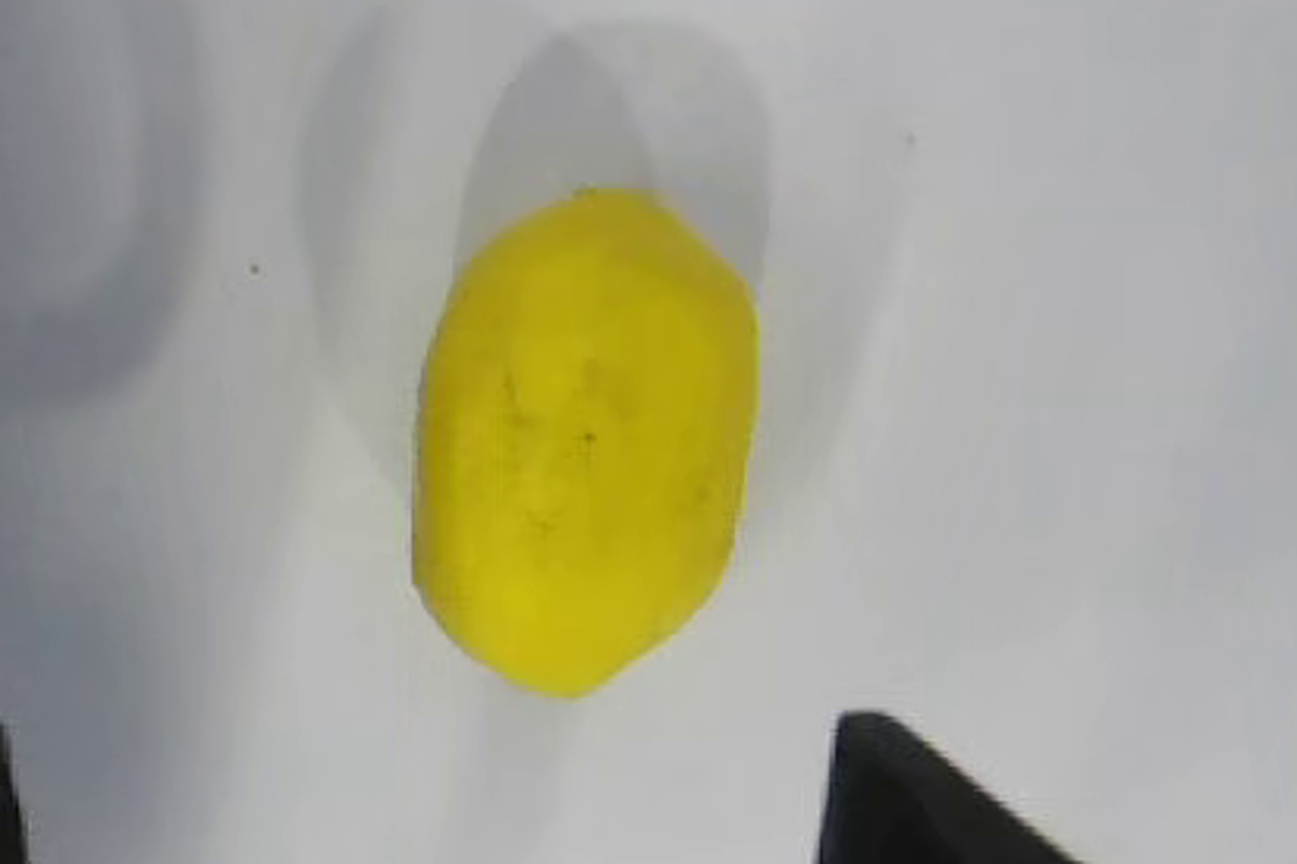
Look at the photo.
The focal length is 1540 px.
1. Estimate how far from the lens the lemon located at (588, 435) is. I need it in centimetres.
I'd estimate 19.4 centimetres.
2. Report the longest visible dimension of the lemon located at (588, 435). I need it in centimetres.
I make the lemon located at (588, 435) about 6.8 centimetres.
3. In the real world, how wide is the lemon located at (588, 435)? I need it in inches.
About 1.7 inches, judging by the image.
